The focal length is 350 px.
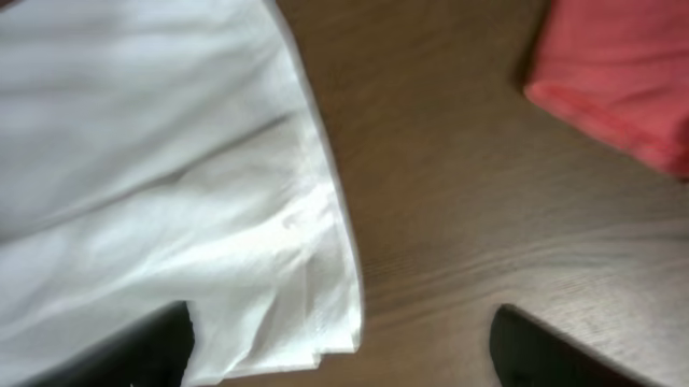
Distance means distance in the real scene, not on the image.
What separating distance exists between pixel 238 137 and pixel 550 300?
20.7 centimetres

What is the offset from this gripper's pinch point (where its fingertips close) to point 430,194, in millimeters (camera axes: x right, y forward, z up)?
(51, 107, 34)

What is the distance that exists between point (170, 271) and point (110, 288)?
0.044 meters

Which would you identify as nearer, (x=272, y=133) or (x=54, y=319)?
(x=272, y=133)

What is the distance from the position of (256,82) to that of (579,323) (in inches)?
9.27

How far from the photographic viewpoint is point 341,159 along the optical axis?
20.4 centimetres

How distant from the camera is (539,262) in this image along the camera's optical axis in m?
0.200

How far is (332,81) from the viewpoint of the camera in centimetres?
20.1

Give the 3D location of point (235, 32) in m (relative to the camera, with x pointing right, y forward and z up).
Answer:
(-0.062, 0.203, 0.093)

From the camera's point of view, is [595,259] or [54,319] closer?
[595,259]

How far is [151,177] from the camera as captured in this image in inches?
8.50

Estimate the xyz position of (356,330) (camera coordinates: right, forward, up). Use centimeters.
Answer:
(0.9, 21.3, -8.5)

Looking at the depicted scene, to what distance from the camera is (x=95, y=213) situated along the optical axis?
0.728ft

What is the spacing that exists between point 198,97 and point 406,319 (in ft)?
0.600

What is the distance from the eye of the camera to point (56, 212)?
0.224 m

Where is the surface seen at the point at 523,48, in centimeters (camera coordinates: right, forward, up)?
(10.0, 19.0, 7.9)

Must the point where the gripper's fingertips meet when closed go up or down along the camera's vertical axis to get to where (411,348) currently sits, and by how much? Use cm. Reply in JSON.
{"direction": "down", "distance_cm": 6.1}

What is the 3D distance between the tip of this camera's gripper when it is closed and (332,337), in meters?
0.132

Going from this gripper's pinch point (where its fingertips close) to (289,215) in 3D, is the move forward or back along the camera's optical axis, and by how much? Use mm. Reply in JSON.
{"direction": "forward", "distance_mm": 115}

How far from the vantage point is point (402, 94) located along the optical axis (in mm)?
198

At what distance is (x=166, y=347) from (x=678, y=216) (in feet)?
0.832

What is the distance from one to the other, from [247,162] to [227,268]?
6.7 cm

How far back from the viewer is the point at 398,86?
198 mm

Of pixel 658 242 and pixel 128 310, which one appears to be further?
pixel 128 310

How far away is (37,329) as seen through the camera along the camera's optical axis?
23.4 centimetres
